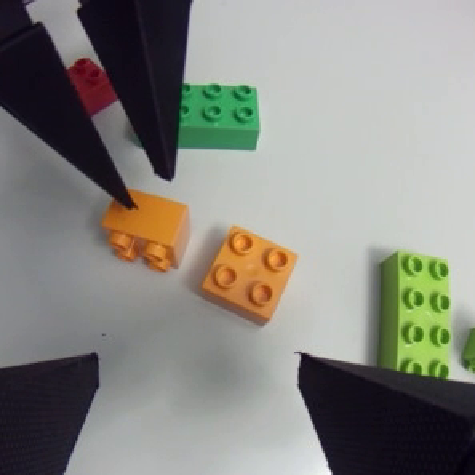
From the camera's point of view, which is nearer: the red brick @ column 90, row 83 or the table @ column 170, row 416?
The table is closer to the camera.
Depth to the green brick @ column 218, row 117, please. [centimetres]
About 17.0 centimetres.
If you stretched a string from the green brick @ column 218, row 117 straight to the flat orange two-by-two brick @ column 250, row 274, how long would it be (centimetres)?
About 8.1 centimetres, straight-line.
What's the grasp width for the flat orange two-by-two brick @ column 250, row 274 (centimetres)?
I'd say 3.2 centimetres.
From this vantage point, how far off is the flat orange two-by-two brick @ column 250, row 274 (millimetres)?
About 149 millimetres from the camera.
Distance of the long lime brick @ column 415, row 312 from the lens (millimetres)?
I'd estimate 144 millimetres.
